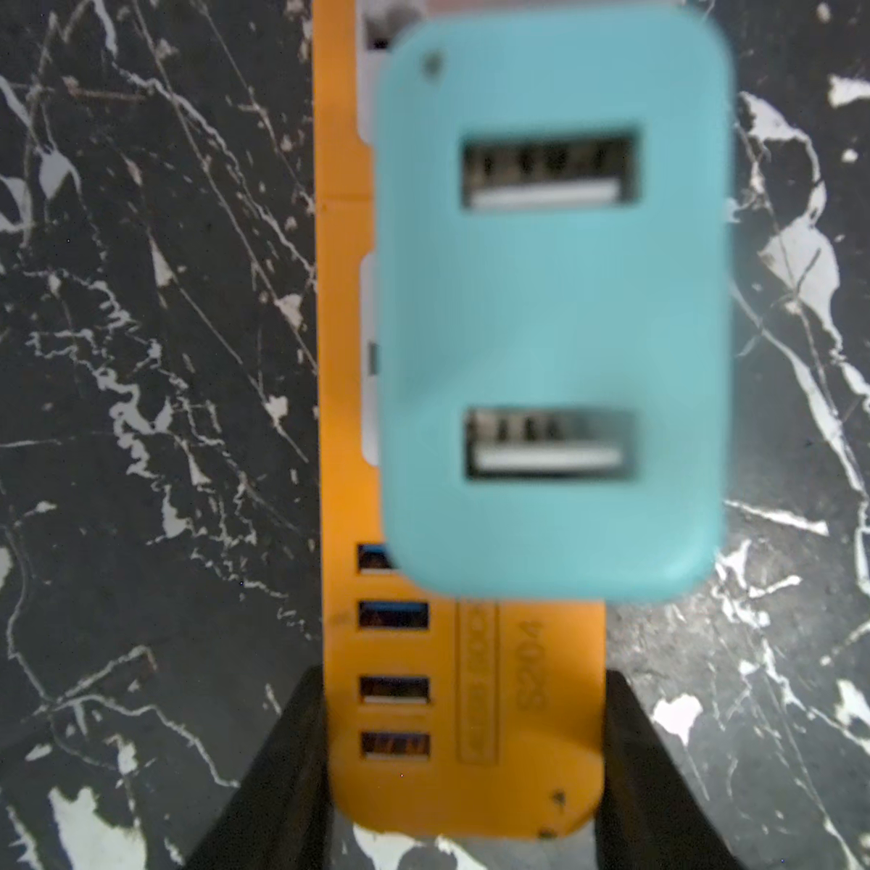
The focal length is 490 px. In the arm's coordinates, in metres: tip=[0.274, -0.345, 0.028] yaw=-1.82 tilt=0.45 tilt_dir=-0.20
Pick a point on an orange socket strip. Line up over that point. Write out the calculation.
Orange socket strip: pixel (462, 686)
Where the gripper would land: (470, 702)
Offset right in the picture ≈ -0.001 m
Offset up in the picture ≈ 0.012 m
Picture right, in the arm's axes = (cos(yaw), sin(yaw)) = (cos(-1.82), sin(-1.82)) = (-0.247, -0.969)
Picture up, in the arm's axes = (-sin(yaw), cos(yaw)) = (0.969, -0.247)
Move = offset right × picture right + offset up × picture up = -0.001 × (-0.247, -0.969) + 0.012 × (0.969, -0.247) = (0.012, -0.002) m
Target = tip + move = (0.274, -0.345) + (0.012, -0.002) = (0.286, -0.347) m
Distance to move = √(0.012² + (-0.002)²) = 0.012 m
Lined up before the move (within 0.02 m)? 0.012 < 0.02, so yes
